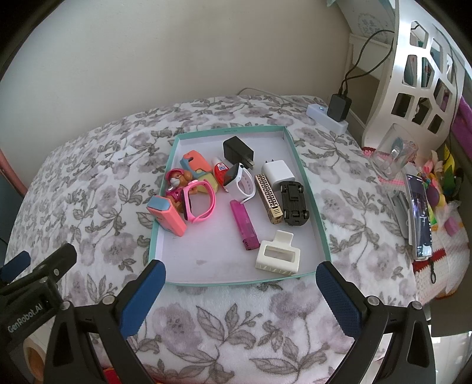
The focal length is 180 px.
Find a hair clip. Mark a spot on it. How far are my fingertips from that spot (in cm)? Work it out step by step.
Where the fingertips would meet: pixel (240, 258), depth: about 12.9 cm
Hair clip: pixel (277, 255), depth: about 22.2 cm
Ahead = object depth - fingertip depth = 22.2 - 12.9 = 9.3 cm
Right of the fingertips: about 4.8 cm
Down from the fingertips: about 2.4 cm
Distance = sqrt(ahead^2 + right^2 + down^2) = sqrt(9.3^2 + 4.8^2 + 2.4^2) = 10.7 cm
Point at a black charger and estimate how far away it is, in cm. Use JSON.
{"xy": [237, 152], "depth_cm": 29.2}
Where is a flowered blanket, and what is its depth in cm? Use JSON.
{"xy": [224, 319], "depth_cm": 19.4}
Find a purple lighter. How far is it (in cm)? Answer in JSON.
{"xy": [243, 226], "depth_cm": 25.1}
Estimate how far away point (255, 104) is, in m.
0.465
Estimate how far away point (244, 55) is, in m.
0.417
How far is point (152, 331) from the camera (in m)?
0.182
